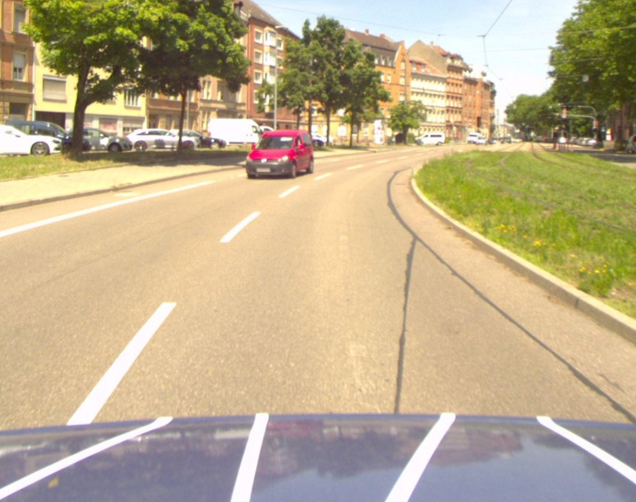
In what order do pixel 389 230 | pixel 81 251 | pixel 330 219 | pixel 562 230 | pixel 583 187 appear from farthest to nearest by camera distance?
pixel 583 187
pixel 330 219
pixel 389 230
pixel 562 230
pixel 81 251

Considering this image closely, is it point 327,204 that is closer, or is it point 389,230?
point 389,230

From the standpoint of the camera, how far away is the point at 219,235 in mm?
9196

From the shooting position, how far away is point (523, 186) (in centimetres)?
1585

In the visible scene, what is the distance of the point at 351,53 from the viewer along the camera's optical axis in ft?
145

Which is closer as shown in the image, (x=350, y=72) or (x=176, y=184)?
(x=176, y=184)

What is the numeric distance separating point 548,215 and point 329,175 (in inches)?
471

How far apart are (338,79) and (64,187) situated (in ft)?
114

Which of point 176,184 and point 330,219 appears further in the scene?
point 176,184

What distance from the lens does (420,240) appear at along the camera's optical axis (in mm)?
8814

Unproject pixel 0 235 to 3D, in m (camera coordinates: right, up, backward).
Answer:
(-5.31, 0.24, -8.77)

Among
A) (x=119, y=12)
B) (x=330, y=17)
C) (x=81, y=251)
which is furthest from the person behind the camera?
(x=330, y=17)

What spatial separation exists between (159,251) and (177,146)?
27302 mm

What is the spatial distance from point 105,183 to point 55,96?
2757cm

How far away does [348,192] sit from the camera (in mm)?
15352

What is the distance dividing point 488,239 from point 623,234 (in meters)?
2.57

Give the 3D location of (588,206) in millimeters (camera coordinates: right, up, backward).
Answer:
(5375, 992, -11816)

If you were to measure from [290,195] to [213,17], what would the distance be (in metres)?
12.1

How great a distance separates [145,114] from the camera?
4936 cm

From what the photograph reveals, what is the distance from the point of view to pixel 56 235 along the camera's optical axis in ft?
29.3

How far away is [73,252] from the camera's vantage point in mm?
7726

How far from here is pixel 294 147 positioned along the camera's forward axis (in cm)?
2126

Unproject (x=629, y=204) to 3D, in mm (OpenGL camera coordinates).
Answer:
(6495, 1089, -12453)
